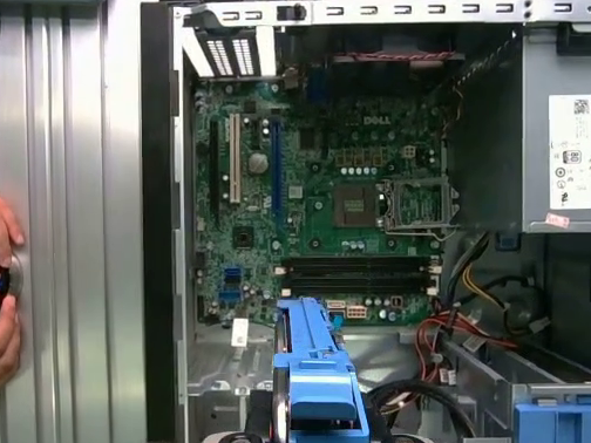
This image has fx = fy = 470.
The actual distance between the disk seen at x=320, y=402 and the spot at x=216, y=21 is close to 26.9 cm.
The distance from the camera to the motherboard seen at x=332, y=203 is 46.2 cm.
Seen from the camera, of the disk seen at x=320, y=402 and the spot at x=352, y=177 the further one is the spot at x=352, y=177.
